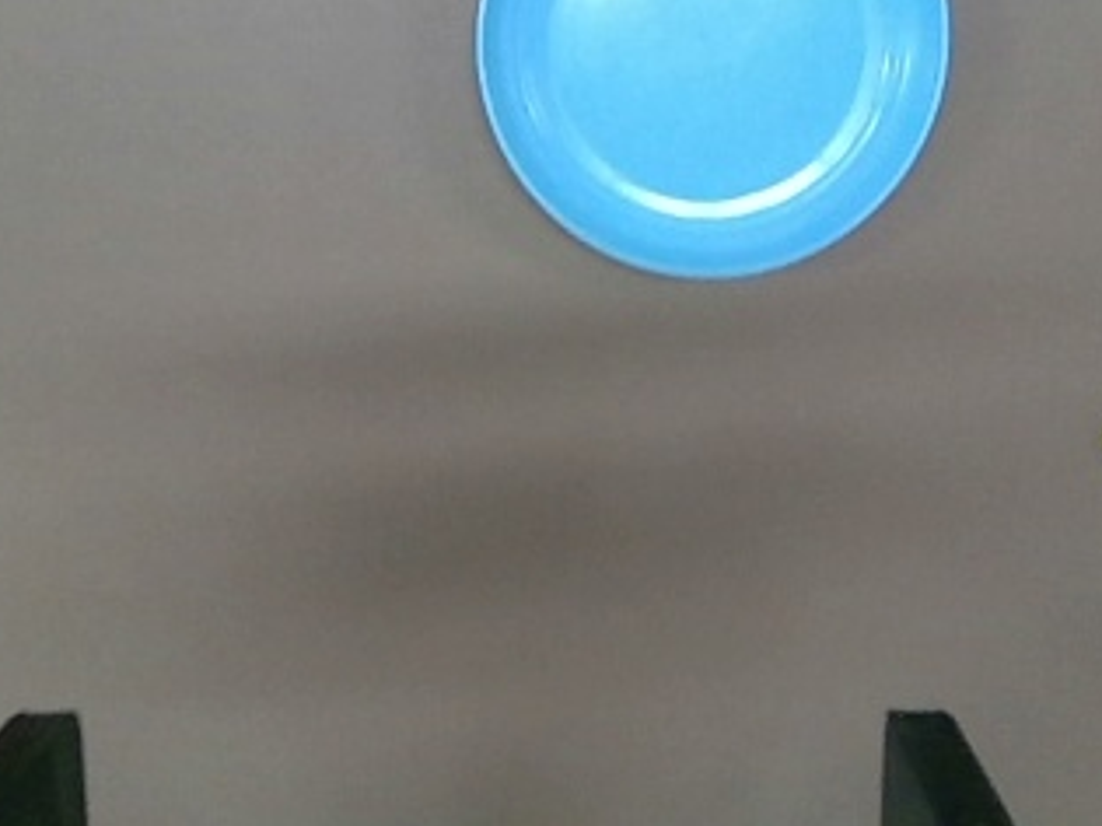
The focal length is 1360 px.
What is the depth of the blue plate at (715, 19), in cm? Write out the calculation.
Actual size ≈ 19.5 cm
Edges: (481, 40), (946, 40)
Apparent size = 946 - 481 = 465 px
Distance = focal length × actual size / apparent size = 1360 × 19.5 / 465 = 57.0 cm
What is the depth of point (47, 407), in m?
0.617
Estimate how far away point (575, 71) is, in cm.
58.6
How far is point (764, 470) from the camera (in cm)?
62.5
